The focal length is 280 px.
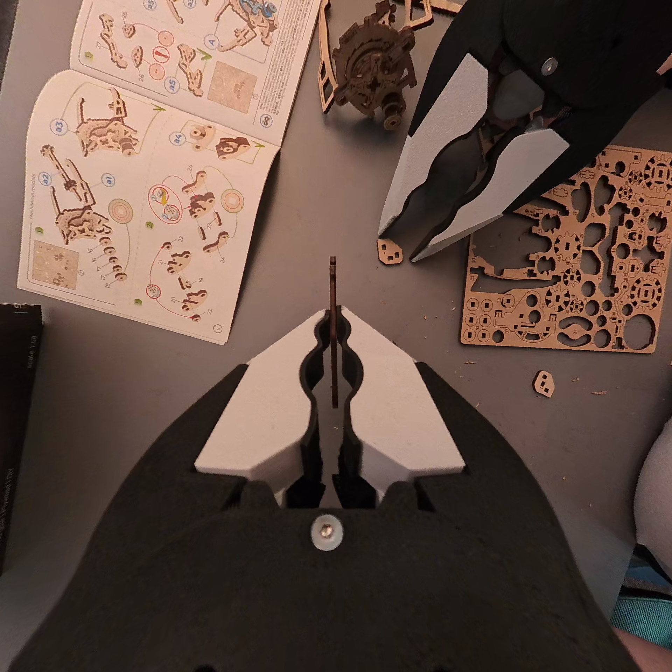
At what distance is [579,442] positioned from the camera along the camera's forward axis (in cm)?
24.8

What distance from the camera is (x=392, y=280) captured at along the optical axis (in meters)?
0.220

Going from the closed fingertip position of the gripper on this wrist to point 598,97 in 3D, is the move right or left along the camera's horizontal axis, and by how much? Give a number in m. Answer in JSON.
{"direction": "right", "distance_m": 0.122}

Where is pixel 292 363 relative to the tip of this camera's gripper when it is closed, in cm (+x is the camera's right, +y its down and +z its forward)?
(-1.4, 2.4, -5.6)

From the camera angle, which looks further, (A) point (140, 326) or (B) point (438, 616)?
(A) point (140, 326)

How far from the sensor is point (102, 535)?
5.4 centimetres

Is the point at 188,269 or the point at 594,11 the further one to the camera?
the point at 188,269

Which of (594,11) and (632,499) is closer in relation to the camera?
(594,11)

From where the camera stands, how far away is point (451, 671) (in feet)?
0.121

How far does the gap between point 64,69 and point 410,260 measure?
266 millimetres

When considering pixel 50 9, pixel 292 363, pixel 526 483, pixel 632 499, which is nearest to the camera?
pixel 526 483

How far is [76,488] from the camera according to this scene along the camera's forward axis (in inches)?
8.11

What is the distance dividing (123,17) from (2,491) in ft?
1.068

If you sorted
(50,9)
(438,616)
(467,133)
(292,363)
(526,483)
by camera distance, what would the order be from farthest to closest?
1. (50,9)
2. (467,133)
3. (292,363)
4. (526,483)
5. (438,616)

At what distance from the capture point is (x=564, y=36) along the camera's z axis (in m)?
0.122

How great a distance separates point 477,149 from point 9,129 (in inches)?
12.81

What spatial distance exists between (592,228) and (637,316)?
8.7cm

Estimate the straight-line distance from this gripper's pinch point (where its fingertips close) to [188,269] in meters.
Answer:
0.115

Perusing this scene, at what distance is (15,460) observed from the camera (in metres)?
0.195

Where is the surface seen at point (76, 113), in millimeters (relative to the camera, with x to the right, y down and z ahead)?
(-161, -137, 174)

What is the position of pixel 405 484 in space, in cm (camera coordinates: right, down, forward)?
(1.5, 3.2, 6.0)

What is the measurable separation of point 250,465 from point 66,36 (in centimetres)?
29.9

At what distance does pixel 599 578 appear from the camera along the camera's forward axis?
0.260 meters

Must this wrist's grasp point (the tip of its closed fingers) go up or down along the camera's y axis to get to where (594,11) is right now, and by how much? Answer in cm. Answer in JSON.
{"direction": "up", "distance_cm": 11.9}

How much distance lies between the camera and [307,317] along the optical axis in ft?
0.706

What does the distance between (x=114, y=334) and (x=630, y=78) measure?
1.044 feet

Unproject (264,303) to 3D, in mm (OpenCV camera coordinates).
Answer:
(-54, -24, 211)
